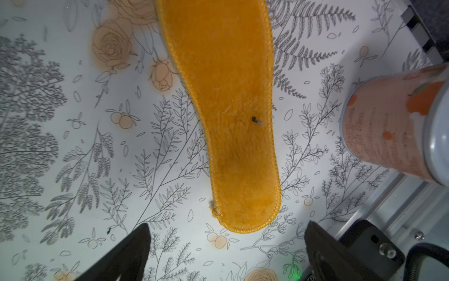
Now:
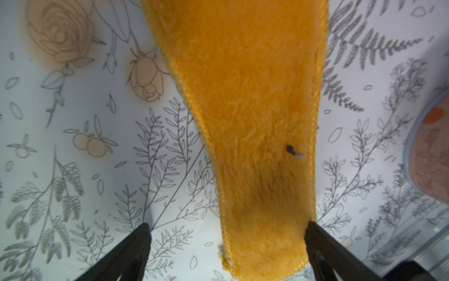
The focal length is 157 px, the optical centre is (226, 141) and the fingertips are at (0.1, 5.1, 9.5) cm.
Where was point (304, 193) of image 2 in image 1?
[266, 151]
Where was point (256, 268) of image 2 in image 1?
[237, 216]
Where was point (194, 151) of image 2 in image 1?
[192, 125]
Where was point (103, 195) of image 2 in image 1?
[127, 157]
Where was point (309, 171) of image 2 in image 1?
[269, 135]
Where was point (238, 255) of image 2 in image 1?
[223, 203]
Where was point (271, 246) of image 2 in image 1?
[247, 196]
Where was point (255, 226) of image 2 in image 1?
[235, 178]
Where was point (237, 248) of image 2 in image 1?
[222, 197]
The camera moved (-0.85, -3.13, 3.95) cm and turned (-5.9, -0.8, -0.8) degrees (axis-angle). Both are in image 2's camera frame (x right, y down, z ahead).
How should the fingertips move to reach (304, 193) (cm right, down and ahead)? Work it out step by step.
Match in image 1: (266, 151)
Lens distortion: small
Without the rotation = (266, 151) rotated by (5.9, 0.8, 0.8) degrees = (268, 135)
Shift in y = 135 - 193 = -58 px
Pixels from centre = 135 - 141 = -6 px
Depth = (focal length * move down - pixels from centre * move ahead) / shift = (157 * (-3.13) - (-6) * 3.95) / (-58) = (-491.41 - (-23.7)) / (-58) = -467.71 / (-58) = 8.1 cm
Right of the camera ≈ 4.0 cm
Down from the camera ≈ 2.5 cm
Offset = (right, down, depth) - fingertips = (4.0, 2.5, 8.1) - (0.1, 5.1, 9.5) = (3.9, -2.6, -1.4) cm
Is that point where the fingertips would close? no
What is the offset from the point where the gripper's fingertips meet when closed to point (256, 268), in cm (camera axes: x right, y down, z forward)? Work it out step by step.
Match in image 1: (237, 216)
Lens distortion: small
Without the rotation = (237, 216) rotated by (5.9, 0.8, 0.8) degrees = (238, 197)
Shift in y = 197 - 268 = -71 px
Pixels from centre = 197 - 141 = 56 px
Depth = (focal length * move down - pixels from centre * move ahead) / shift = (157 * (-3.13) - 56 * 3.95) / (-71) = (-491.41 - 221.2) / (-71) = -712.61 / (-71) = 10.0 cm
Right of the camera ≈ 1.9 cm
Down from the camera ≈ 7.5 cm
Offset = (right, down, depth) - fingertips = (1.9, 7.5, 10.0) - (0.1, 5.1, 9.5) = (1.8, 2.4, 0.5) cm
Is that point where the fingertips would close? no
